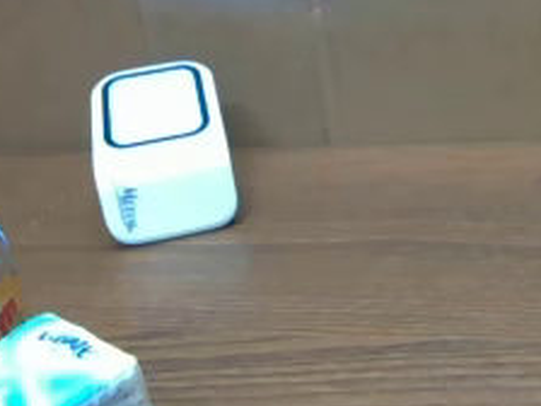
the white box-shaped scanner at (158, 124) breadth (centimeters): 8.9
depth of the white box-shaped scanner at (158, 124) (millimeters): 543
